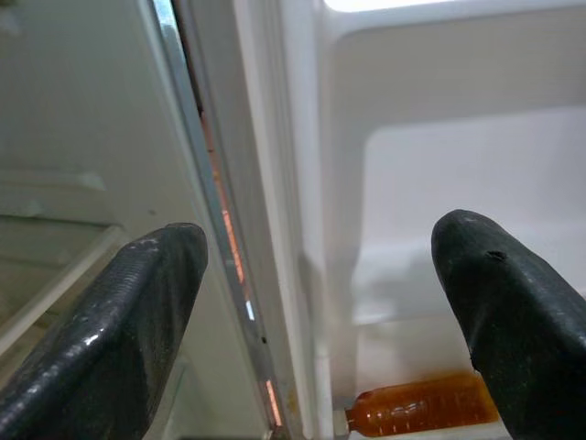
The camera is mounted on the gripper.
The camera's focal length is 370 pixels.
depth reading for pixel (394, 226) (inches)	12.3
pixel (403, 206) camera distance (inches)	11.8
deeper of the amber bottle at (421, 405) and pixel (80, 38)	amber bottle at (421, 405)
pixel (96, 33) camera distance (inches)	9.0
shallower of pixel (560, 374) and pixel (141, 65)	pixel (560, 374)
